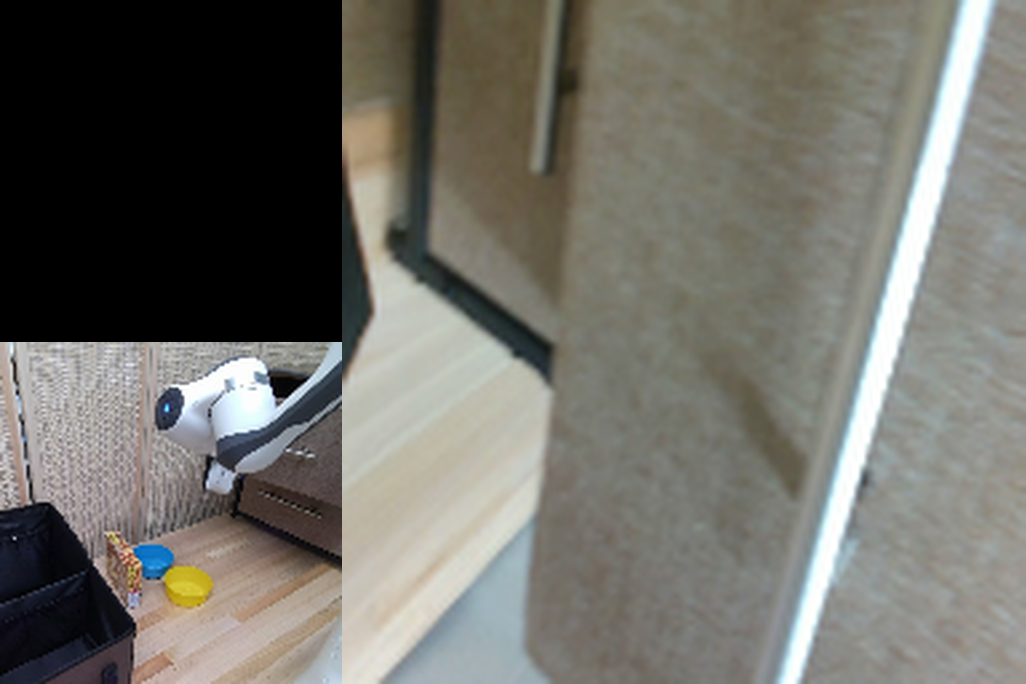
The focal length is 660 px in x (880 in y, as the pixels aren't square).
i need the depth for point (349,521)
(Unit: millimeters) Leave out the unit.
=> 515
how much deeper in the frame is point (483,515) than point (446,275)
(Unit: millimeters) Leave out the unit.
=> 259
Which is further off, point (446,376) or point (408,94)?
=> point (446,376)
Is point (499,478) or is point (436,270) the farther one from the camera?
=> point (499,478)
What's the length of the vector from point (349,521) to point (446,376)? (Unit: millimeters) Leave out the unit.
=> 113
What distance separates point (499,478) from point (483,515)? (Unit: millimeters) Leave out the unit.
=> 33
